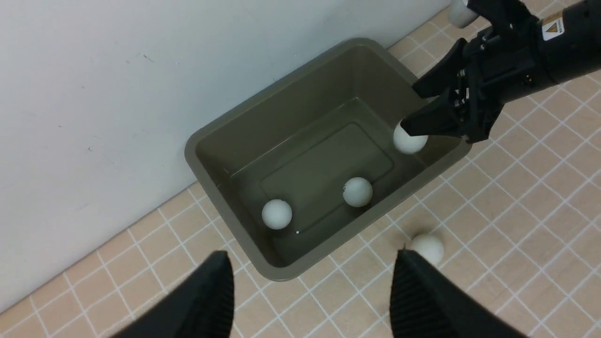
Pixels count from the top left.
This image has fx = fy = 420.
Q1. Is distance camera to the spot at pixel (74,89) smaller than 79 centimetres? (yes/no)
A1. Yes

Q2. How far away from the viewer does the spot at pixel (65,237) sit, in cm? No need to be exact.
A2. About 53 centimetres

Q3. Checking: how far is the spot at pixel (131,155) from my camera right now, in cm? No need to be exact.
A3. About 50 centimetres

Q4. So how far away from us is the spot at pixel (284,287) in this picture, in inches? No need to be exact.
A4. About 21 inches

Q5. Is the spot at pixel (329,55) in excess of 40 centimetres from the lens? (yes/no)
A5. Yes

